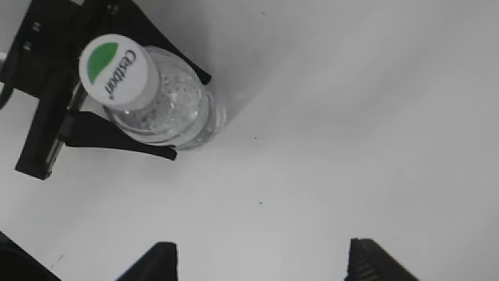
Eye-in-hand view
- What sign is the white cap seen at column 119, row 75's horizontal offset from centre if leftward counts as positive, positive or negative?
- Positive.
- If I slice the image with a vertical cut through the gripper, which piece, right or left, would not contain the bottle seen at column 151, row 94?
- Right.
